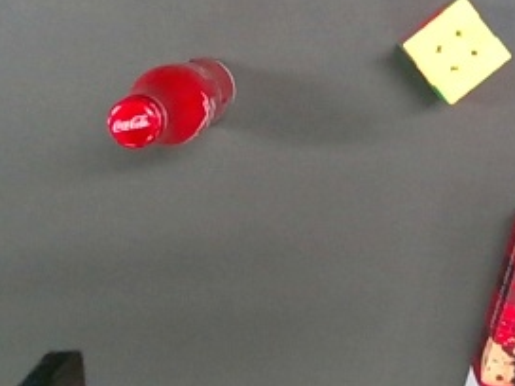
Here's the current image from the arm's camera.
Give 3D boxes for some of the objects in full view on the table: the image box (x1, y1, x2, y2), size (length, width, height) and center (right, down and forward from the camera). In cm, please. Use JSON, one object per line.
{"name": "red Coca-Cola bottle", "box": [108, 59, 235, 148], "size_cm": [4.8, 4.7, 17.8], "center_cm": [-4.6, -6.6, 49.3]}

